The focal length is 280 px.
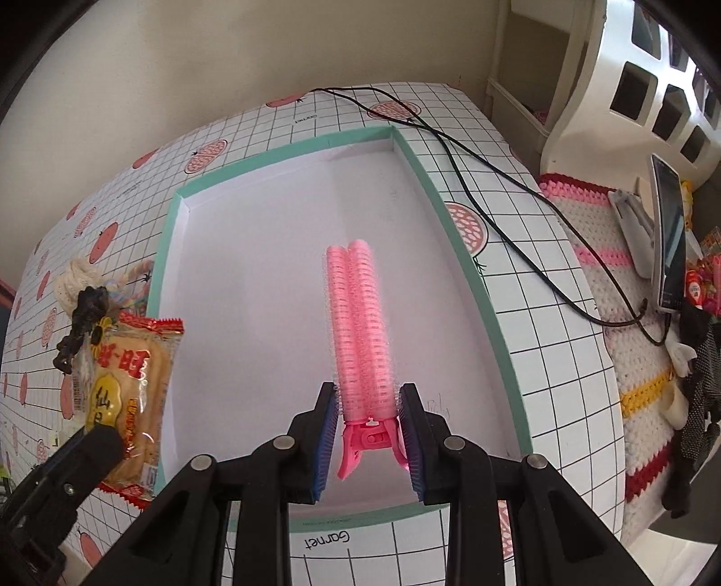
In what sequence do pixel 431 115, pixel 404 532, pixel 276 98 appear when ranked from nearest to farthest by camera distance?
pixel 404 532, pixel 431 115, pixel 276 98

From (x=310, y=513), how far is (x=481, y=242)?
8.76 inches

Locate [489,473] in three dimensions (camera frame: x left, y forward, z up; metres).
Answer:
(-0.034, 0.061, -0.043)

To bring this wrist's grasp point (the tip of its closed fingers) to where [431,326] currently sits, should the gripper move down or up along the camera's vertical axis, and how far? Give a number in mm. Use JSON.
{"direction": "up", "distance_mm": 30}

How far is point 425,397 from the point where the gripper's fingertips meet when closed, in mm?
46

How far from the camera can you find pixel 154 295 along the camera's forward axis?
0.18 m

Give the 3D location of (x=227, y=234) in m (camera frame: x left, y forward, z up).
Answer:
(0.119, 0.215, 0.072)

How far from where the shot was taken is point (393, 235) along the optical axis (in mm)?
199

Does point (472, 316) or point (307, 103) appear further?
point (307, 103)

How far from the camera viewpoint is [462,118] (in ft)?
0.88

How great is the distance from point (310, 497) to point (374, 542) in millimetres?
113

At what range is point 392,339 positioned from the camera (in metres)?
0.17

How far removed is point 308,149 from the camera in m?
0.22

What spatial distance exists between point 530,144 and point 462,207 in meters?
0.23

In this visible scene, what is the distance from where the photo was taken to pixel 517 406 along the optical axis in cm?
12.7

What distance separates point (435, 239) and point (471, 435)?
0.444ft

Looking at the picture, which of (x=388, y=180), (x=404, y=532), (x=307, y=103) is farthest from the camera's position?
(x=307, y=103)

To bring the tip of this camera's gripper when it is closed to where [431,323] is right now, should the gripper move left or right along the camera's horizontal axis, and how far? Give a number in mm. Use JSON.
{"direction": "right", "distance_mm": 42}

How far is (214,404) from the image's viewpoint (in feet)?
0.54

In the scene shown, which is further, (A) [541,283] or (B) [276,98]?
(B) [276,98]

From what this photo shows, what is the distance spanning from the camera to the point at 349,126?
27.0 centimetres

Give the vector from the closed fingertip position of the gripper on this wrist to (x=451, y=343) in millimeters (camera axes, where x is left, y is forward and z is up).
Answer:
(-54, 37, 20)

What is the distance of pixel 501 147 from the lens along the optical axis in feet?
0.79

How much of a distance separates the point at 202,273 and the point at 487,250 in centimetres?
23.1

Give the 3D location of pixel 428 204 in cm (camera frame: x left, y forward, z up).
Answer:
(-4.8, 18.8, 8.2)

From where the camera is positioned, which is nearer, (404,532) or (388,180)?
(404,532)

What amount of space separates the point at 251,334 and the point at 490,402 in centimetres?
16.2
